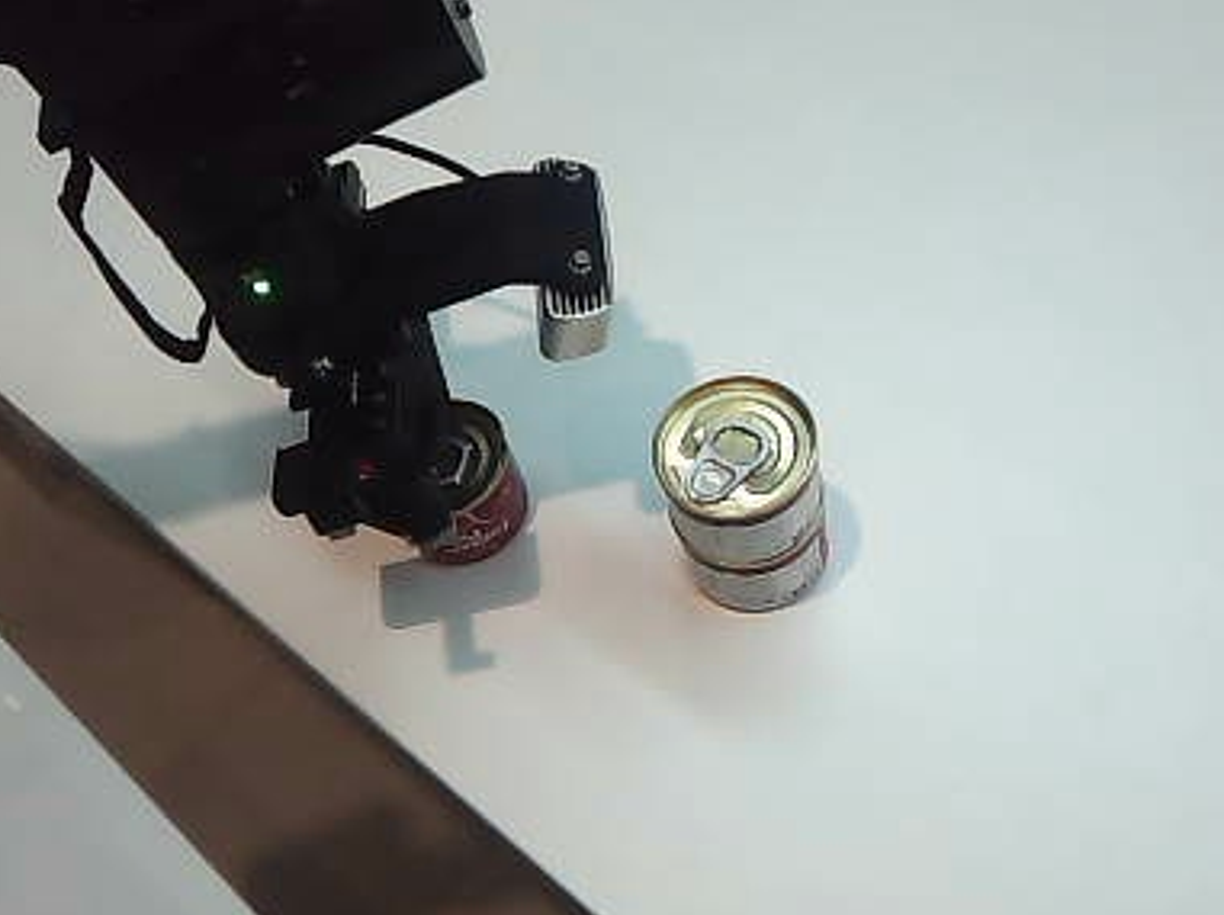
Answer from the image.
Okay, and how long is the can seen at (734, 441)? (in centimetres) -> approx. 8.3 centimetres
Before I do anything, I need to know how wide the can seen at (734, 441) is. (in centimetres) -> approx. 4.9 centimetres
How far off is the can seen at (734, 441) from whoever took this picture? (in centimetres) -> approx. 48.1 centimetres
